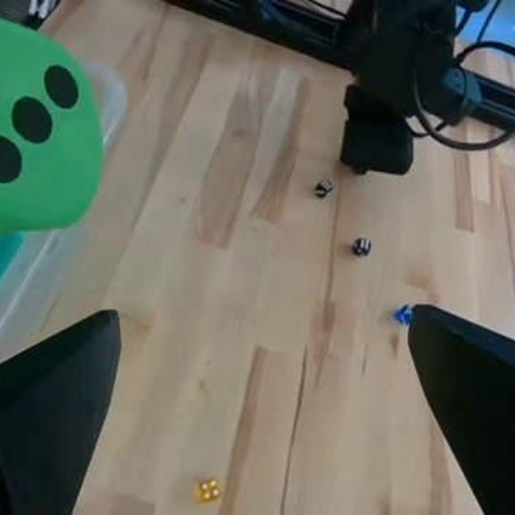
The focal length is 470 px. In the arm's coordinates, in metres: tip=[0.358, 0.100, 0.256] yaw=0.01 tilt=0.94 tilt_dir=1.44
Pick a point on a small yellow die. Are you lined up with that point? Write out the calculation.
Small yellow die: at (208, 491)
Going straight down, the gripper lands at: (176, 477)
Offset right in the image ≈ 0.023 m
Offset up in the image ≈ -0.009 m
Image right, in the arm's axes = (cos(yaw), sin(yaw)) = (cos(0.01), sin(0.01)) = (1.000, 0.010)
Image up, in the arm's axes = (-sin(yaw), cos(yaw)) = (-0.010, 1.000)
Move = offset right × image right + offset up × image up = 0.023 × (1.000, 0.010) + (-0.009) × (-0.010, 1.000) = (0.023, -0.009) m
New position = tip + move = (0.358, 0.100) + (0.023, -0.009) = (0.381, 0.091) m
Length of the move = √(0.023² + (-0.009)²) = 0.025 m
Lined up (within 0.02 m)? 0.025 ≥ 0.02, so no
